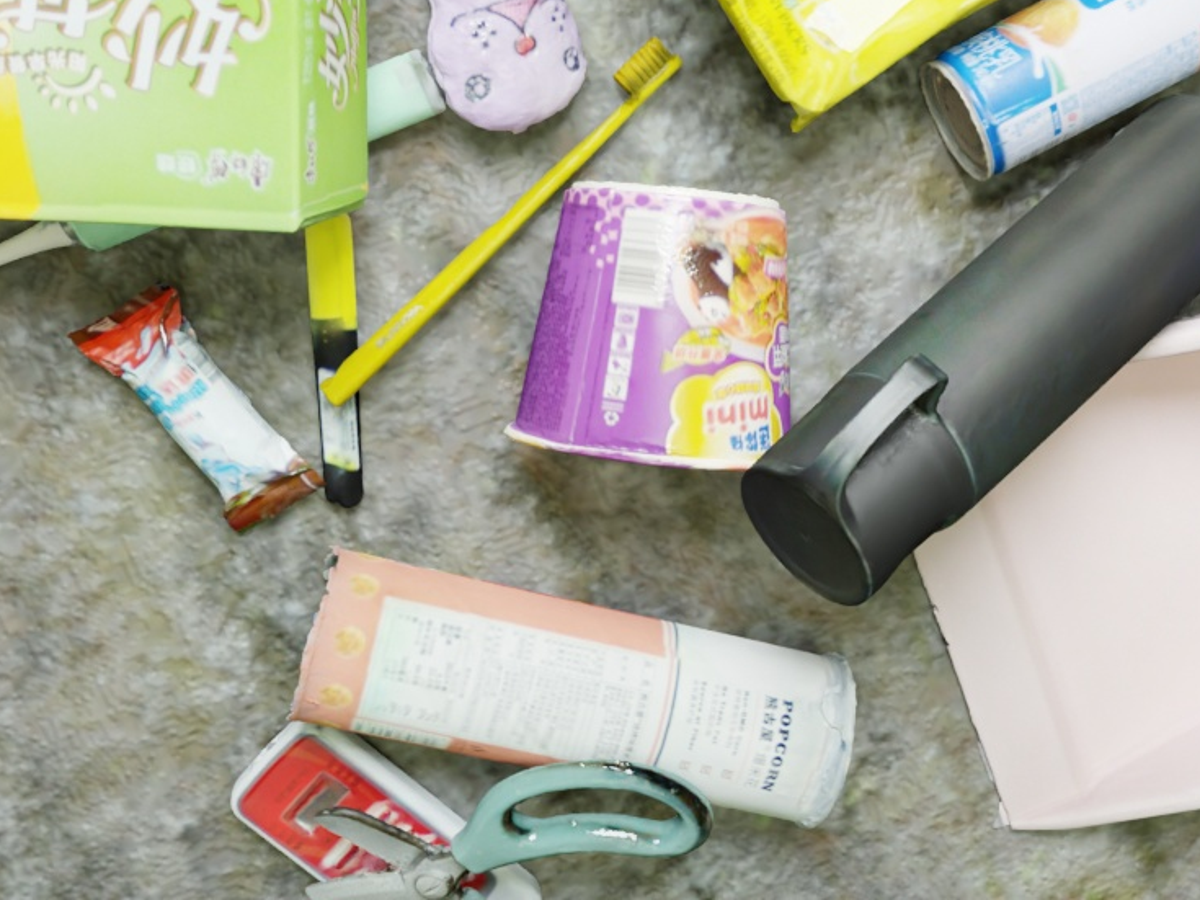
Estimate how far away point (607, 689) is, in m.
0.562
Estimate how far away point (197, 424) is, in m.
0.568
